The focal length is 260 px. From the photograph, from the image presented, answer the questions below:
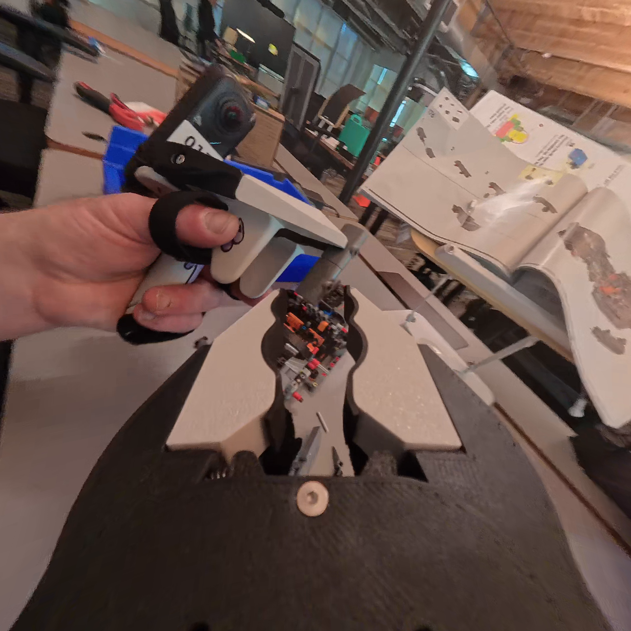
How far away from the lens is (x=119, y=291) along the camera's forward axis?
17.4cm

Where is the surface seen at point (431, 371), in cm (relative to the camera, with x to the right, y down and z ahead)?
(3.6, 1.8, 8.2)

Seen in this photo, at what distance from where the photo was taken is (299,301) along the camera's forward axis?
0.363m

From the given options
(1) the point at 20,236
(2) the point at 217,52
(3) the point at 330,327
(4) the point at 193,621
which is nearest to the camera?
(4) the point at 193,621

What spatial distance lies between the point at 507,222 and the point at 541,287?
0.336 feet

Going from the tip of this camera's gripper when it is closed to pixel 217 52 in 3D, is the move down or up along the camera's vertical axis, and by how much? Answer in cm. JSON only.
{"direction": "up", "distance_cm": 410.2}

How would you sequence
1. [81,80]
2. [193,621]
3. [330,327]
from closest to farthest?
[193,621], [330,327], [81,80]

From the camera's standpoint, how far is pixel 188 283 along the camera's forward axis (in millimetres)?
184

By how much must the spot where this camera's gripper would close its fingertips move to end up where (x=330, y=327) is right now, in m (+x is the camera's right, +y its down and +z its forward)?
(0.019, 0.030, 0.191)

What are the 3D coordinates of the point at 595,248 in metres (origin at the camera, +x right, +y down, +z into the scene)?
(0.340, -0.081, 0.322)

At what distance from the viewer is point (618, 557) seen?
13.19 inches

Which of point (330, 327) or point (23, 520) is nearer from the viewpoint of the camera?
point (23, 520)

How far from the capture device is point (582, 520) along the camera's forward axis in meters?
0.354

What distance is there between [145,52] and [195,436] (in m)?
1.911

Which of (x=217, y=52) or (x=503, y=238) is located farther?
(x=217, y=52)

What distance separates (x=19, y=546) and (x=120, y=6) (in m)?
6.657

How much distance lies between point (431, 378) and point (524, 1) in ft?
21.530

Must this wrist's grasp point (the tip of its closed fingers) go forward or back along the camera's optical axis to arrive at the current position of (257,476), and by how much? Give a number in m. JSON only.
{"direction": "back", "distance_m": 0.099}

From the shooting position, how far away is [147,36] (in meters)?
1.610

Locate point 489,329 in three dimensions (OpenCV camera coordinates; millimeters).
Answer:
(872, 70, 1325)

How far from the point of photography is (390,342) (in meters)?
0.094

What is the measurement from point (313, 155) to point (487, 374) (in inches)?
100.70

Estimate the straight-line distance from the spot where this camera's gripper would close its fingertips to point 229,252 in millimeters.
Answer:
54

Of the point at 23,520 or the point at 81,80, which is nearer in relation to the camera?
the point at 23,520

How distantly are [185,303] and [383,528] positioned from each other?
16.6 centimetres

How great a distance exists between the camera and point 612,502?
40.8 cm

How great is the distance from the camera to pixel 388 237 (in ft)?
12.163
